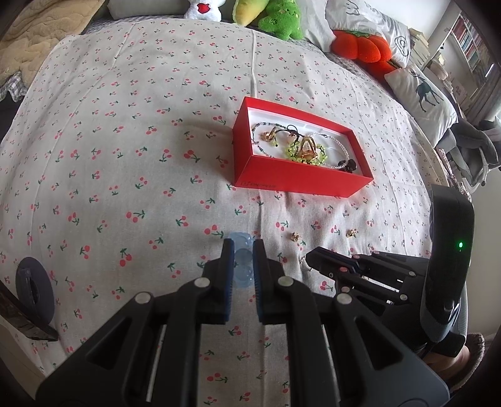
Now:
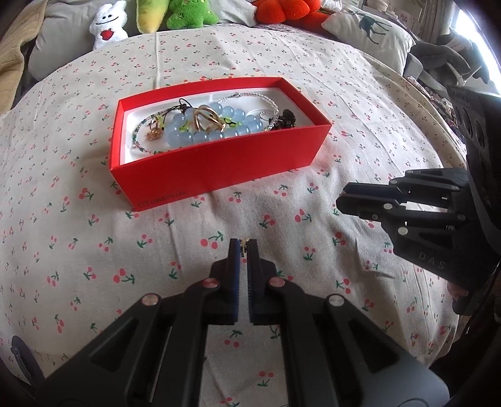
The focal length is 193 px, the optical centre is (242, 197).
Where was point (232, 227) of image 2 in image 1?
[294, 221]
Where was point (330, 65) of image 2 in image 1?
[381, 120]
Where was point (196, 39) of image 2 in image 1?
[287, 55]
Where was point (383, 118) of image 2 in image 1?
[405, 180]
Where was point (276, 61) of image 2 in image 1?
[343, 102]
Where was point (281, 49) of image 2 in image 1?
[349, 92]
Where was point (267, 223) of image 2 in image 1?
[315, 226]
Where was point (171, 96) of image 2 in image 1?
[280, 113]
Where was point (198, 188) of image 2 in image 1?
[281, 187]
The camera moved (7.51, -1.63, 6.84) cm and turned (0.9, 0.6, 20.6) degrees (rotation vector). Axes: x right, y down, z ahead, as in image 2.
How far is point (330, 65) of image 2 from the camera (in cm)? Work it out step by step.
In image 1: (381, 120)
Lens distortion: too large to triangulate
Depth ≈ 35.9 cm
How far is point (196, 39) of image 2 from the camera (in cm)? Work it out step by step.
In image 1: (287, 55)
Lens distortion: too large to triangulate
Depth ≈ 29.2 cm
